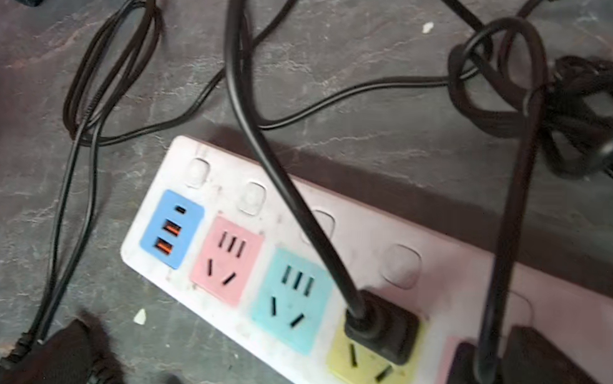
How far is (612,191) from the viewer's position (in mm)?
189

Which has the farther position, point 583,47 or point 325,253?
point 583,47

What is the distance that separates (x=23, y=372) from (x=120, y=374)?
203 mm

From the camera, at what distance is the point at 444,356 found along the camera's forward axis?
173mm

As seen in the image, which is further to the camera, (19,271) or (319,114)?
(19,271)

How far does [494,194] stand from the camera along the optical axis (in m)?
0.208

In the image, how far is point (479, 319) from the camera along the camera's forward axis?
17.0cm

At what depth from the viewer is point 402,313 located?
0.177 meters

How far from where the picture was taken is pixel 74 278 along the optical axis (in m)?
0.303

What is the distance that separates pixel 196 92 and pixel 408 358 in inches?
8.67

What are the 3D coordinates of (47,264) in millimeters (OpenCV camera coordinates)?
(-187, 46, 309)

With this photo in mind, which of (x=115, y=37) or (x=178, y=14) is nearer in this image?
(x=178, y=14)

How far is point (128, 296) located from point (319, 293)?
147 millimetres

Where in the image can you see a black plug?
[467, 379]

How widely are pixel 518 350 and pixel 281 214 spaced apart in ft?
0.439

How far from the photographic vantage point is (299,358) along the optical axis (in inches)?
7.68

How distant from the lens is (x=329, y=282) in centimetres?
19.8

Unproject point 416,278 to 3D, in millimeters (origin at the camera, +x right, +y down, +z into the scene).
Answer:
(45, 32, 183)
